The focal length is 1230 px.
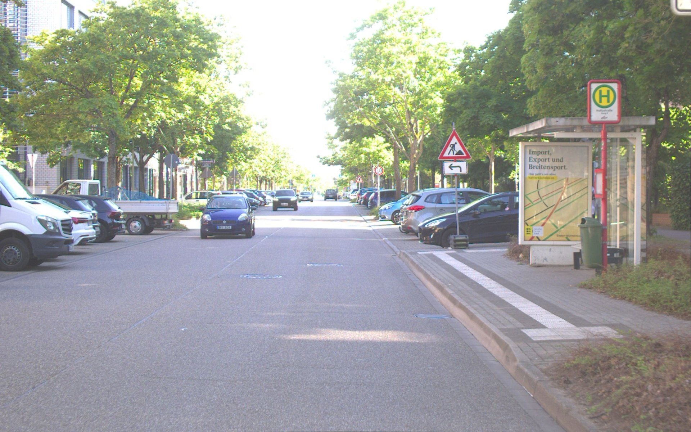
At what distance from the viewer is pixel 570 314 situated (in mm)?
14128

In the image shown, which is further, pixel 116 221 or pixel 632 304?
pixel 116 221

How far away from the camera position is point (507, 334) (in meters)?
12.5

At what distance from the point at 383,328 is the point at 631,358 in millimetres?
5732

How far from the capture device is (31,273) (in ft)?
76.3

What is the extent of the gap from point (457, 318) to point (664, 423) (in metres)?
8.75

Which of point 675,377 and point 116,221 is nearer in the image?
point 675,377

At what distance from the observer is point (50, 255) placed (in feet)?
81.5

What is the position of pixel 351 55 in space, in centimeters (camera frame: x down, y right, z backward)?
(-850, 43, -6770)

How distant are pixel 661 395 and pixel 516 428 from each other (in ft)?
4.03

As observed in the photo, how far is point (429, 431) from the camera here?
8120 millimetres

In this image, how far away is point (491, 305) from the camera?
15.4 metres

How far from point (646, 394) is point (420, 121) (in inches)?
2321

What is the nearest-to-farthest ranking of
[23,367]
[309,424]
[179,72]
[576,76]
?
[309,424]
[23,367]
[576,76]
[179,72]

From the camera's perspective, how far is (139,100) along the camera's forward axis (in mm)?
54549

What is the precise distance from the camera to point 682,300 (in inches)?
548

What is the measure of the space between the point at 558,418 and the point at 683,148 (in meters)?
26.6

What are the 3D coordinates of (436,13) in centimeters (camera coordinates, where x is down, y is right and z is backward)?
(-1103, 520, -6894)

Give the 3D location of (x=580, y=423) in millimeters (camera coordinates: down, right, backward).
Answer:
(1384, 1561, -8102)

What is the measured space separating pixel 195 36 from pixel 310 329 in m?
38.5

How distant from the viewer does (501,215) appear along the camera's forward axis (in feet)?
104

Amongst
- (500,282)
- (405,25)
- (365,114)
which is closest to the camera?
(500,282)

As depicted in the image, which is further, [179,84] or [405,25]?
[405,25]
